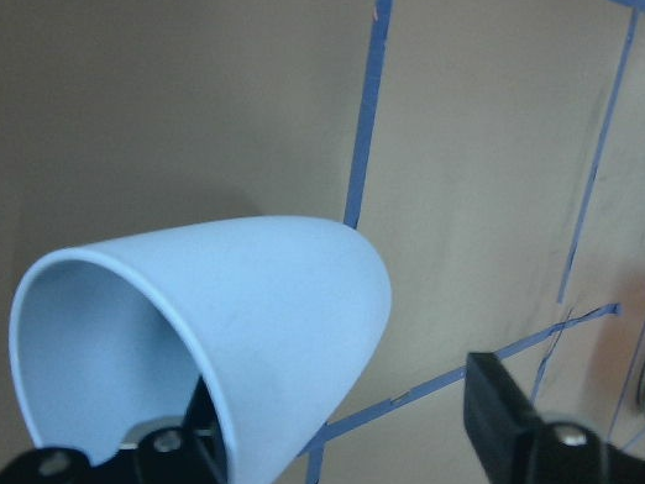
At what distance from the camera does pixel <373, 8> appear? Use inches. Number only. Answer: 9.0
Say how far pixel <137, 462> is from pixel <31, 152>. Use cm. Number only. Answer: 9.9
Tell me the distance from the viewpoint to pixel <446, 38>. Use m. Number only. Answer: 0.263
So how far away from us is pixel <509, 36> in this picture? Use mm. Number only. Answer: 295
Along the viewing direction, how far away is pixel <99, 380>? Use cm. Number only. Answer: 17.0
